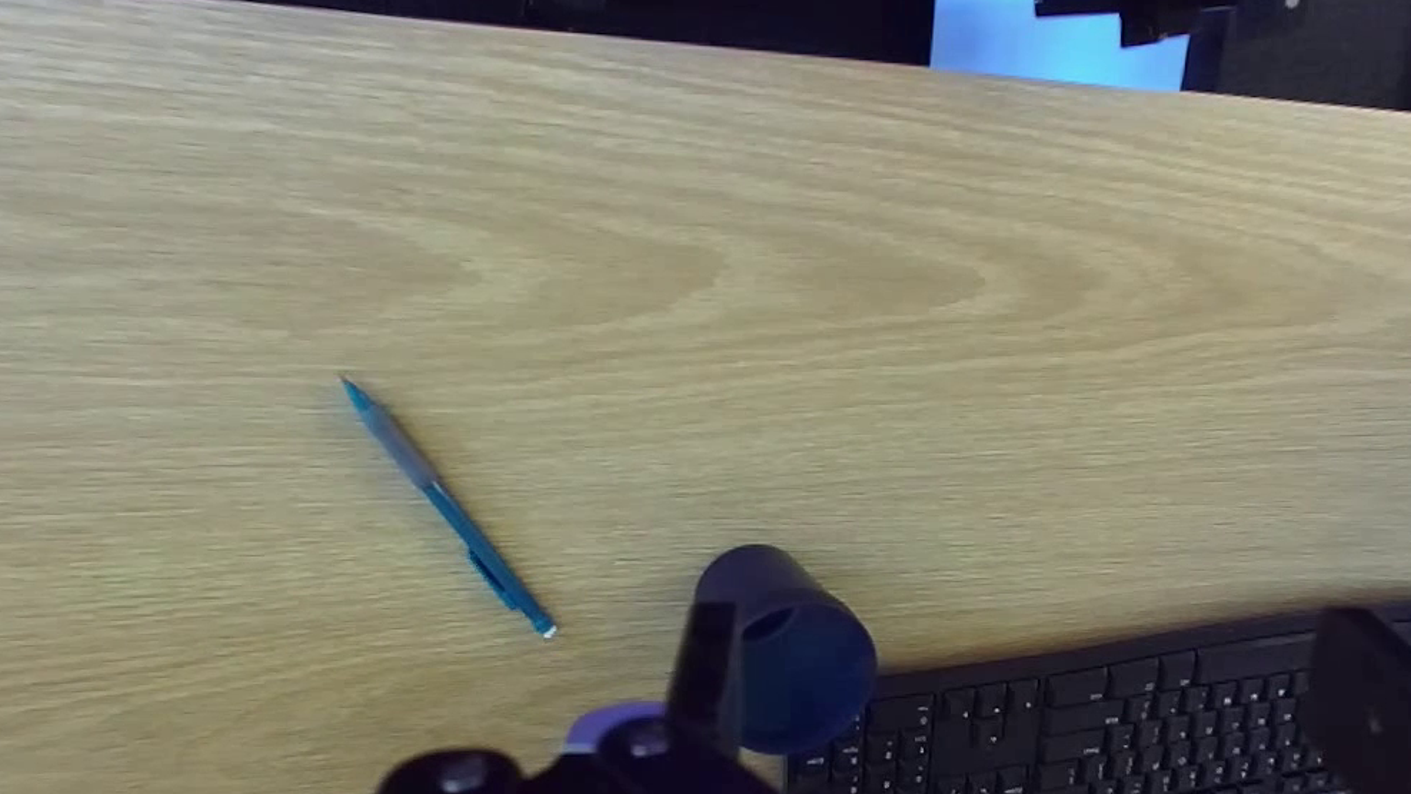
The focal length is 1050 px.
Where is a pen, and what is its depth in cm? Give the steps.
Position in the image: (375, 417)
Edges: (343, 376), (549, 638)
Apparent size = sqrt((549 - 343)^2 + (638 - 376)^2) = 333 px
True size: about 14.5 cm
Depth = focal length * true size / apparent size = 1050 * 14.5 / 333 = 45.7 cm
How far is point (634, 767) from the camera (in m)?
0.111
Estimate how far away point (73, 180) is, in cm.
37.2
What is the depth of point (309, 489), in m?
0.436
